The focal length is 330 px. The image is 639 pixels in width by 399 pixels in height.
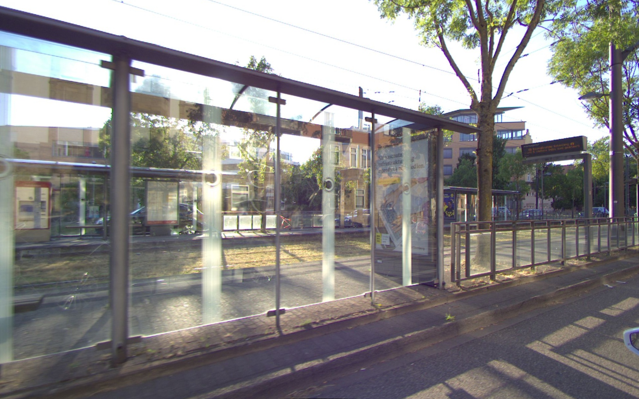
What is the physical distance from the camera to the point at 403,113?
4.34m

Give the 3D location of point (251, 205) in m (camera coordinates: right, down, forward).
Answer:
(-8.57, 0.38, 39.94)

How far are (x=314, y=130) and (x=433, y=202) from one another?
7.10 ft

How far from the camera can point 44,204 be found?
11167 millimetres

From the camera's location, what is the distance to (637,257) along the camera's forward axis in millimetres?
8648

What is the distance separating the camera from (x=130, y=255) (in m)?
9.31

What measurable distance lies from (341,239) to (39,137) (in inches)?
2264

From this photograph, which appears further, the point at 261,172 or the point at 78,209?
the point at 261,172

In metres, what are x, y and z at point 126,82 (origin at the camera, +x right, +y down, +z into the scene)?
(-1.56, -0.92, 2.62)

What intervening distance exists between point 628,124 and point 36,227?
23041 millimetres

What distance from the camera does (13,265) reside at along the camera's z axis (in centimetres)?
783

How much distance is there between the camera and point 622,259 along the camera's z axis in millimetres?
8405

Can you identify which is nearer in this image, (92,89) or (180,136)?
(92,89)

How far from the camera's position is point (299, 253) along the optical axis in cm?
986

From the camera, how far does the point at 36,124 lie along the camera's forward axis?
49.6m

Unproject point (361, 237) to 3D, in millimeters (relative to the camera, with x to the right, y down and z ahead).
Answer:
(1758, 1533, 14548)

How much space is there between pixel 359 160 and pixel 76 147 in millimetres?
54828

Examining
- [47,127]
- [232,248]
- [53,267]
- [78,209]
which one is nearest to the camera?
[53,267]

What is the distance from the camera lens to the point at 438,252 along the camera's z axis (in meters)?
4.85

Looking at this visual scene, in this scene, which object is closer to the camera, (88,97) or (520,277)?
(88,97)

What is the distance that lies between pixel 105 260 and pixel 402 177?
7.82 meters

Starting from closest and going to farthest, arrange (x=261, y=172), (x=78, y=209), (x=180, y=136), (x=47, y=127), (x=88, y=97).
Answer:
(x=88, y=97) → (x=78, y=209) → (x=261, y=172) → (x=180, y=136) → (x=47, y=127)

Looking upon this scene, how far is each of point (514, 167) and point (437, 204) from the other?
91.7 ft
